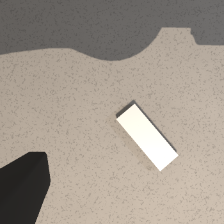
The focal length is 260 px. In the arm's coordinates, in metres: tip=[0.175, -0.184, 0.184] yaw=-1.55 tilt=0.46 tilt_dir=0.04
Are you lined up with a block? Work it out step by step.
Block: at (147, 137)
Where the gripper would land: (146, 140)
Offset right in the image ≈ 0.001 m
Offset up in the image ≈ 0.003 m
Image right, in the arm's axes = (cos(yaw), sin(yaw)) = (cos(-1.55), sin(-1.55)) = (0.021, -1.000)
Image up, in the arm's axes = (-sin(yaw), cos(yaw)) = (1.000, 0.021)
Move = offset right × image right + offset up × image up = 0.001 × (0.021, -1.000) + 0.003 × (1.000, 0.021) = (0.003, -0.001) m
New position = tip + move = (0.175, -0.184) + (0.003, -0.001) = (0.178, -0.185) m
Length of the move = √(0.003² + (-0.001)²) = 0.003 m
Lined up (within 0.02 m)? 0.003 < 0.02, so yes
